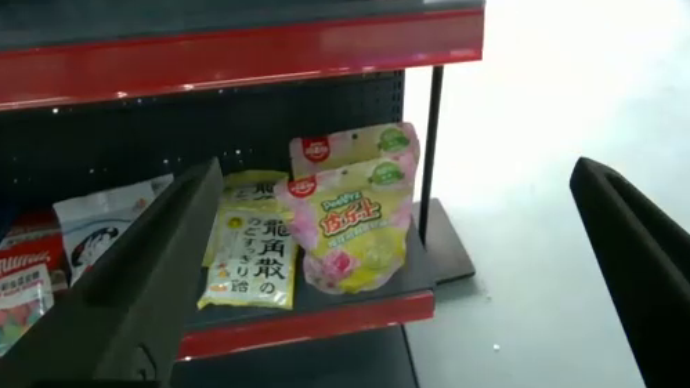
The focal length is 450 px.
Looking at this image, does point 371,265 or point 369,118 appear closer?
point 371,265

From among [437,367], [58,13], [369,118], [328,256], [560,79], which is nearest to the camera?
[58,13]

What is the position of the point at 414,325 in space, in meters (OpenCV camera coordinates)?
(0.172, 0.326, 1.117)

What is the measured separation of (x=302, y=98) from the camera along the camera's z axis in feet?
2.402

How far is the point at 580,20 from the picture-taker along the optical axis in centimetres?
206.1

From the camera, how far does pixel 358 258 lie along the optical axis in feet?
1.985

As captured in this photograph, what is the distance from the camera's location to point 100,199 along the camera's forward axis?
0.707 m

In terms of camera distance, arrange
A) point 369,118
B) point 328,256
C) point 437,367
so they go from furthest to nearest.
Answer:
point 437,367 → point 369,118 → point 328,256

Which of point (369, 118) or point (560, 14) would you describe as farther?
point (560, 14)

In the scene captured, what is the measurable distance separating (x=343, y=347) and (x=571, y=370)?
531 mm

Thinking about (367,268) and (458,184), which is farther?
(458,184)

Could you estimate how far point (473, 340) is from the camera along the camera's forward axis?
108.5cm

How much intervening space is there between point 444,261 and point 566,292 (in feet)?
1.051

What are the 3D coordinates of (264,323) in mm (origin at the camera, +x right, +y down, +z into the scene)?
(-109, 179, 628)

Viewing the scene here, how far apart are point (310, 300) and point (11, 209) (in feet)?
1.779

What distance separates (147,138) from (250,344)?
37.2 centimetres

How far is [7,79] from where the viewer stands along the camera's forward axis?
31.2 cm

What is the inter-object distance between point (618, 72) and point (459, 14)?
1849mm

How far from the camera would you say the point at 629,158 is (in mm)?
1518

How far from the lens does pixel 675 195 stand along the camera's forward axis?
1.424 metres

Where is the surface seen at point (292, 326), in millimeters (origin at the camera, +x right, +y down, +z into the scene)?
(-72, 185, 635)

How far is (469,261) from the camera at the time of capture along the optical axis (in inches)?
47.82

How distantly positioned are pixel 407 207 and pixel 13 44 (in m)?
0.428
